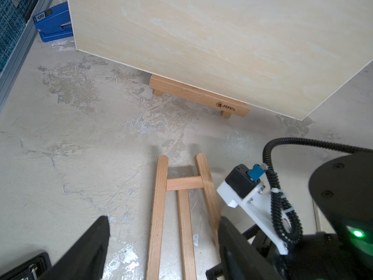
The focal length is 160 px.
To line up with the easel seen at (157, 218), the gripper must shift left.
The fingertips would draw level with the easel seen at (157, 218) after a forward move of ten centimetres.
